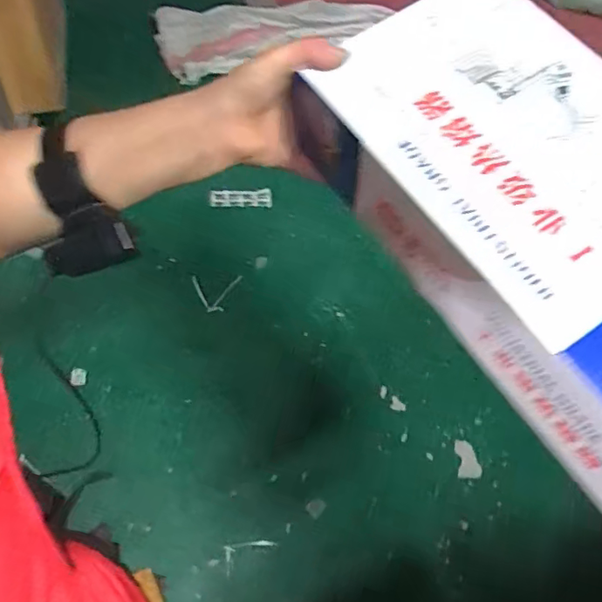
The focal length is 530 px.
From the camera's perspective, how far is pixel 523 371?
1.096ft

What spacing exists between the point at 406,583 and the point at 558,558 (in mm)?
349

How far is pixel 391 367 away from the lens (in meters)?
1.294

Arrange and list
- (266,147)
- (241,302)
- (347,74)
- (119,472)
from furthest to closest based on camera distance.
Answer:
1. (241,302)
2. (119,472)
3. (266,147)
4. (347,74)

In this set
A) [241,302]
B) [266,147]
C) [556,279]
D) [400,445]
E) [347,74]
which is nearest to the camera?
[556,279]

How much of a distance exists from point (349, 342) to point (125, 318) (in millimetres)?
551

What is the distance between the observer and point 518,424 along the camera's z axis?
3.969 ft

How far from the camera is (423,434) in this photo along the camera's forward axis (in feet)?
3.935

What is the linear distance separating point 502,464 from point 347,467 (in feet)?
1.125

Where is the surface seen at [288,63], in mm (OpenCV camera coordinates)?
(-9, -164, 367)

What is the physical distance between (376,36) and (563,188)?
16.8 cm

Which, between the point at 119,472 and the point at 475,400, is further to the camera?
the point at 475,400

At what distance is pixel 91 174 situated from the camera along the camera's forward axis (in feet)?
1.285

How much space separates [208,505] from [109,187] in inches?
33.03

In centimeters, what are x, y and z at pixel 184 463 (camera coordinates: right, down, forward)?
(-24.5, 34.3, 112.3)

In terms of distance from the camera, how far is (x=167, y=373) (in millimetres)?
1245

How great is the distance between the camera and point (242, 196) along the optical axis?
153.2 centimetres

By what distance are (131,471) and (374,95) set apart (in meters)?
0.945

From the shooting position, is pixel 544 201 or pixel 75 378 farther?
pixel 75 378

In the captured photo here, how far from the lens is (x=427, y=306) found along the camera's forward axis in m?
1.332

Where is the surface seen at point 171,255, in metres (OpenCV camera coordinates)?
(-0.343, -0.121, 1.412)

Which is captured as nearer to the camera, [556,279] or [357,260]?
[556,279]

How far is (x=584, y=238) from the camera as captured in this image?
1.047 feet
